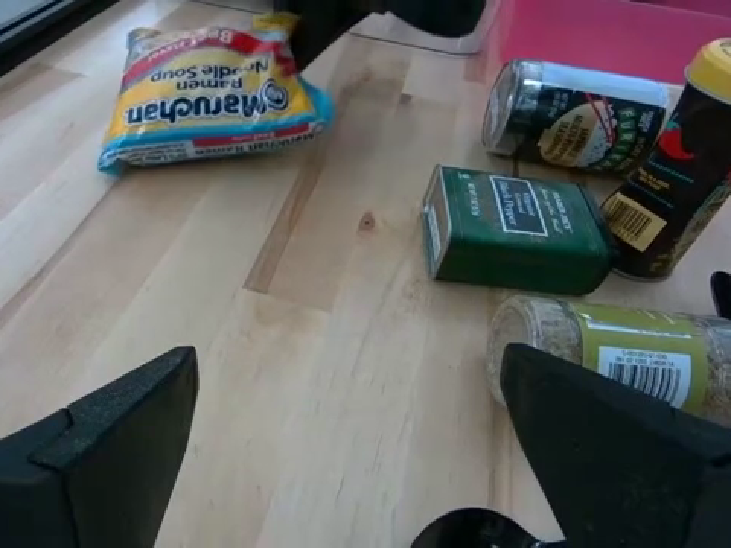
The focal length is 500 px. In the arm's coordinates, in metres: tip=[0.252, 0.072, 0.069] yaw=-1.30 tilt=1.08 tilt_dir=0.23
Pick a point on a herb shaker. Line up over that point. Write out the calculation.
Herb shaker: pixel (573, 116)
Spot straight below the gripper: (319, 496)
Gap right in the image: about 0.150 m
Gap up in the image: about 0.203 m
Image right, in the arm's axes = (cos(yaw), sin(yaw)) = (cos(-1.30), sin(-1.30)) = (0.267, -0.964)
Image up, in the arm's axes = (-sin(yaw), cos(yaw)) = (0.964, 0.267)
Move = gap right * image right + gap up * image up = 0.150 * (0.267, -0.964) + 0.203 * (0.964, 0.267) = (0.236, -0.090) m
Target = tip + move = (0.252, 0.072) + (0.236, -0.090) = (0.488, -0.018) m
Distance to move = sqrt(0.236^2 + (-0.090)^2) = 0.253 m
Lined up to begin with (within 0.02 m)? 0.253 >= 0.02, so no
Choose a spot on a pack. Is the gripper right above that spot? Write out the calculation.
Pack: pixel (218, 99)
Spot straight below the gripper: (319, 496)
Gap right in the image: about -0.056 m
Gap up in the image: about 0.200 m
Image right, in the arm's axes = (cos(yaw), sin(yaw)) = (cos(-1.30), sin(-1.30)) = (0.267, -0.964)
Image up, in the arm's axes = (-sin(yaw), cos(yaw)) = (0.964, 0.267)
Move = gap right * image right + gap up * image up = -0.056 * (0.267, -0.964) + 0.200 * (0.964, 0.267) = (0.178, 0.107) m
Target = tip + move = (0.252, 0.072) + (0.178, 0.107) = (0.430, 0.179) m
Distance to move = sqrt(0.178^2 + 0.107^2) = 0.208 m
Lined up (within 0.02 m)? 0.208 >= 0.02, so no
